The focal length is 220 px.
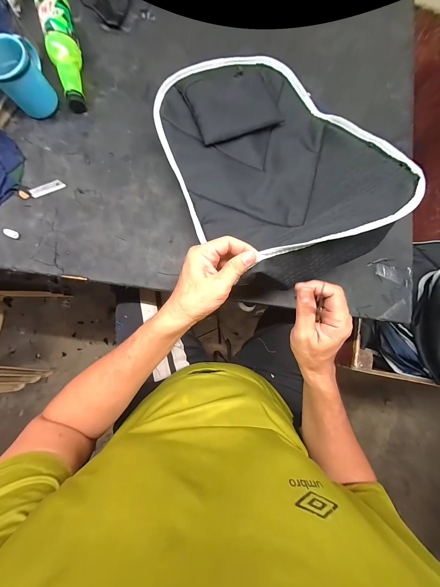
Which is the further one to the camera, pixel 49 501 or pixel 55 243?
pixel 55 243

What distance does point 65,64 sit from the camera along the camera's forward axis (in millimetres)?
409

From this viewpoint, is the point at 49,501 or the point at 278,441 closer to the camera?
the point at 49,501

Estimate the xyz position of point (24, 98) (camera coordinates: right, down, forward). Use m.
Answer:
(-0.343, -0.342, 0.390)

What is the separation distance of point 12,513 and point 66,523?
5.5 cm

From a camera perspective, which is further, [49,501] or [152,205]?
[152,205]

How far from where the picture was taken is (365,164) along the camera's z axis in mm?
330

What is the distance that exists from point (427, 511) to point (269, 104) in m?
1.921

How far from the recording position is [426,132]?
1164mm

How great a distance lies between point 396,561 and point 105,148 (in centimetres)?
65.3

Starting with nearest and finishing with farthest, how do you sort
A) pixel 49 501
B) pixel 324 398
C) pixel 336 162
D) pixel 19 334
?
pixel 49 501 → pixel 324 398 → pixel 336 162 → pixel 19 334

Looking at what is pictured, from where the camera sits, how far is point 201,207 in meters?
0.370

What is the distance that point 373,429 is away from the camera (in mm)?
1210

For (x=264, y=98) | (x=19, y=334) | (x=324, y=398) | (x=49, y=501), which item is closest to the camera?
(x=49, y=501)

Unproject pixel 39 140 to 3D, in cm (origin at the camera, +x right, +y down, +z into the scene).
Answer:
(-33.6, -28.4, 41.5)

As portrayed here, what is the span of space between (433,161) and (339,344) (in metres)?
1.485

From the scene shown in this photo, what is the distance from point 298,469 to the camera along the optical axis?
238mm

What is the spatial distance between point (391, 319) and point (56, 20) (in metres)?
0.810

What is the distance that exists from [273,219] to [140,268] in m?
0.247

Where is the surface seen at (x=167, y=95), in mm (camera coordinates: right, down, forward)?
(-94, -355, 399)

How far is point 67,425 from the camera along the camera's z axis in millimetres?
301

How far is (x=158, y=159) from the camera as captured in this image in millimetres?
431

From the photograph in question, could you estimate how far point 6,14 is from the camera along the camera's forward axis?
365 millimetres
